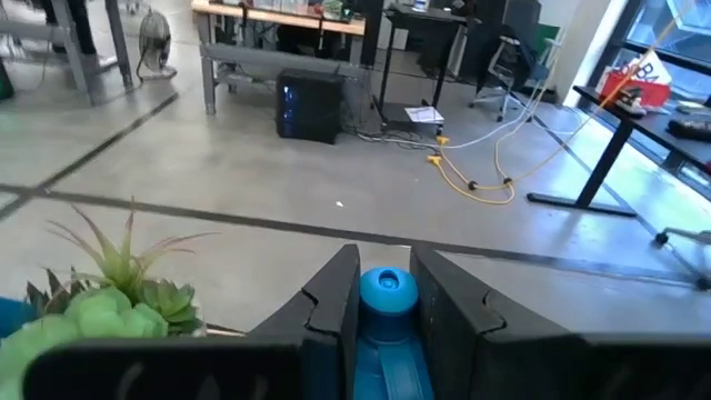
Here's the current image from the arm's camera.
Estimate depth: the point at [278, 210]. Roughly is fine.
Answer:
I'd say 2.04m.
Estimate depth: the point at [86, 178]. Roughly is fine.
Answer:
I'd say 2.04m.
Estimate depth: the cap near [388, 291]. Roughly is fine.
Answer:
I'd say 0.09m.
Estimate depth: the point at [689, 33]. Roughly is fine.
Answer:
I'd say 3.33m.
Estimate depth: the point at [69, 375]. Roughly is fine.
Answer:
I'd say 0.04m.
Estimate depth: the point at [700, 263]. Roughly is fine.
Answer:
I'd say 2.08m.
